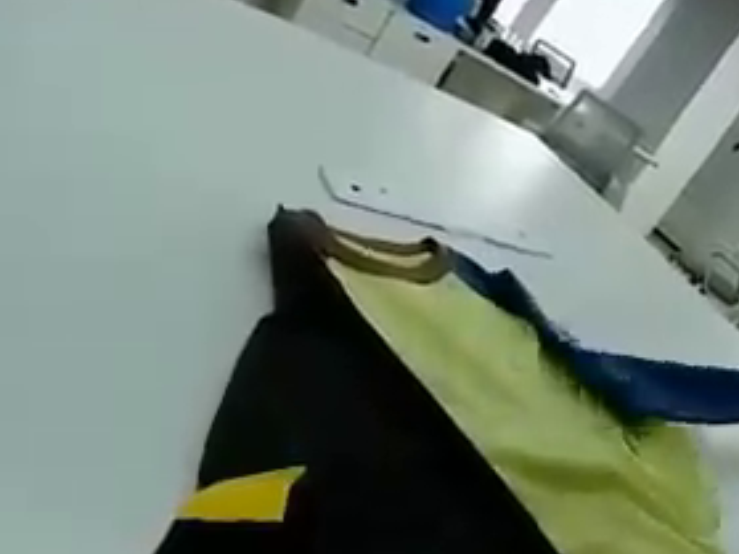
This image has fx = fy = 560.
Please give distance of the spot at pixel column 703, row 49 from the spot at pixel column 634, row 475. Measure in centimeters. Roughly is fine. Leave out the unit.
446
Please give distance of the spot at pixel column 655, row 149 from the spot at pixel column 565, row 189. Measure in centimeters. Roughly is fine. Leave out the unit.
345
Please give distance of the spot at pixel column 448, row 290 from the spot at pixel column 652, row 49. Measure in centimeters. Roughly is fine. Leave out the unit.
453
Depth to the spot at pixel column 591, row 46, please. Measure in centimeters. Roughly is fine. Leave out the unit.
495
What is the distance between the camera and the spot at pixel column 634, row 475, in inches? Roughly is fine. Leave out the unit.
11
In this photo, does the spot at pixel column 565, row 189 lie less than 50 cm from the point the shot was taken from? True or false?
False
